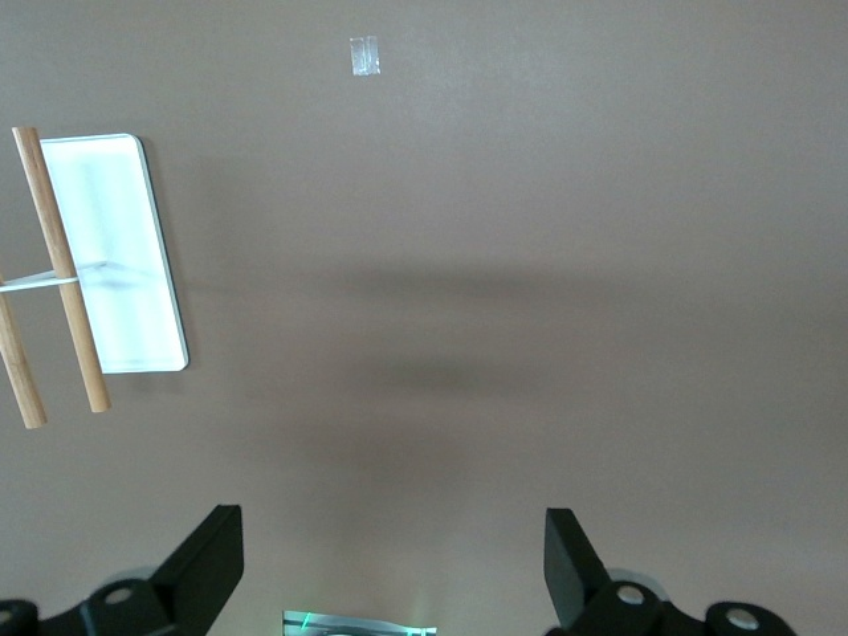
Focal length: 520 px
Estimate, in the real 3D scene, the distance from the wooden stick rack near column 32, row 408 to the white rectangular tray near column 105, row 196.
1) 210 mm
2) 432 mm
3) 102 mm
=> 1
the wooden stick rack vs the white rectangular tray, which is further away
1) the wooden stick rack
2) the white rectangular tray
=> 2
